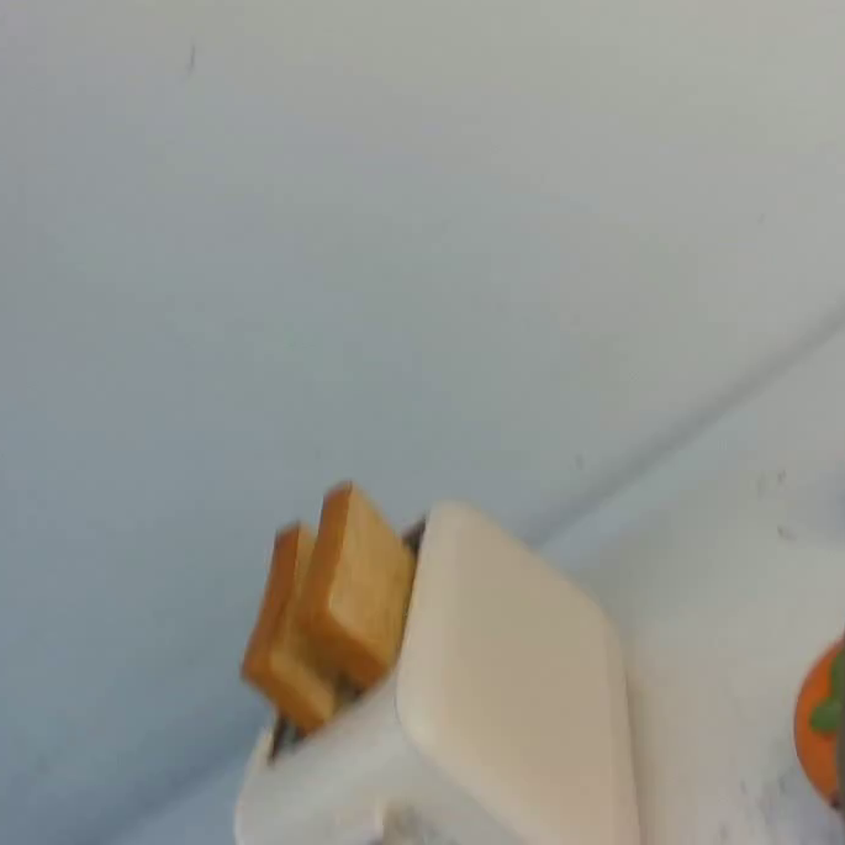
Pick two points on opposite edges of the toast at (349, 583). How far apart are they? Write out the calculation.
Real size: about 5.4 cm
Edges: (307, 573), (409, 599)
Size in the image = sqrt((409 - 307)^2 + (599 - 573)^2) = 105 px
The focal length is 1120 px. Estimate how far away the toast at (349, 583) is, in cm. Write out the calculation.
Distance = focal length * real size / size in the image = 1120 * 5.4 / 105 = 57.6 cm
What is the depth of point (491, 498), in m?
0.89
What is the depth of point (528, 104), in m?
0.73
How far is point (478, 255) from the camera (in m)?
0.79
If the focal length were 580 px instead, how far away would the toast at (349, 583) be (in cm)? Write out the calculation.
Distance = focal length * real size / size in the image = 580 * 5.4 / 105 = 29.8 cm
